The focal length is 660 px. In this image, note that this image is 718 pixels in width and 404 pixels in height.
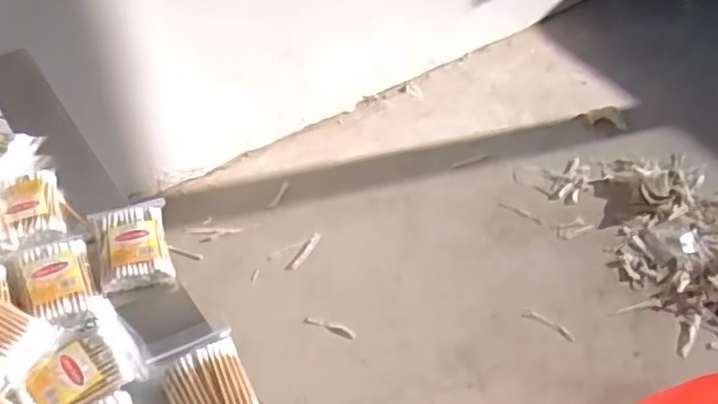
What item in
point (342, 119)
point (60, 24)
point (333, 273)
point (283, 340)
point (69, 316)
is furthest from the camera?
point (342, 119)

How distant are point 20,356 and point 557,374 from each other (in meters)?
0.797

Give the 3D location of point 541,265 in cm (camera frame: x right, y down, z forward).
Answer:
(32.0, 11.1, 115.4)

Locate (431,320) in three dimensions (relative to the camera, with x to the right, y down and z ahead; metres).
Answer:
(0.116, 0.190, 1.055)

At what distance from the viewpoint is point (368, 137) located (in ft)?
4.364

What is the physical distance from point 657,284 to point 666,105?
3.195 ft

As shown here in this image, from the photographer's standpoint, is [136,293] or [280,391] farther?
[280,391]

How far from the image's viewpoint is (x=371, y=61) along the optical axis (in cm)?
136.5

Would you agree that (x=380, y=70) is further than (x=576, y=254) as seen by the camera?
Yes

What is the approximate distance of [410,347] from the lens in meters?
1.023

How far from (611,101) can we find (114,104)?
1.002 m

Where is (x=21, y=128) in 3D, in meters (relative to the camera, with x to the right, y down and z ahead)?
(-0.344, -0.075, 0.671)

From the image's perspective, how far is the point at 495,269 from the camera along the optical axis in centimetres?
114.1

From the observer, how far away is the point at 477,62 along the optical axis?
1501mm

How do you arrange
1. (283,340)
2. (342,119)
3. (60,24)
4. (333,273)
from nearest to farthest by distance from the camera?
(60,24), (283,340), (333,273), (342,119)

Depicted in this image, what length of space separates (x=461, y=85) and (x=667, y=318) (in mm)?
641

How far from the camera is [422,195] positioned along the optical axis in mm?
1253

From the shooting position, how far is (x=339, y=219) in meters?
1.205

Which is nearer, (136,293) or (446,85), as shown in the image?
(136,293)

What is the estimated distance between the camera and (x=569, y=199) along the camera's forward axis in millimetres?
1261

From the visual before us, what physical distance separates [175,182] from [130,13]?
32.6 centimetres

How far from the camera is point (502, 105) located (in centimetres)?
142.1

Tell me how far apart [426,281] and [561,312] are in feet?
0.755
